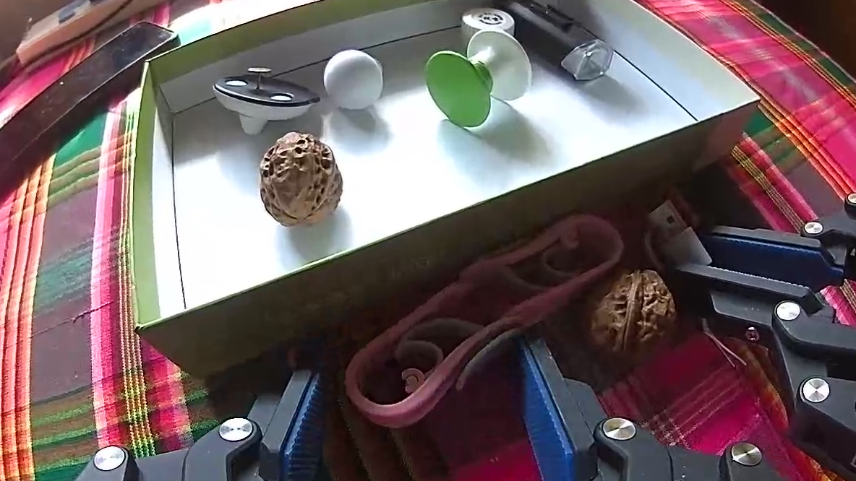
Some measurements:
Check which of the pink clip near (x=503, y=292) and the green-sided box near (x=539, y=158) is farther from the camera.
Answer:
the green-sided box
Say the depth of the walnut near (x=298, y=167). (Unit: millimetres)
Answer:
133 mm
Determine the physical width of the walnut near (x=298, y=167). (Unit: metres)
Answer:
0.03 m
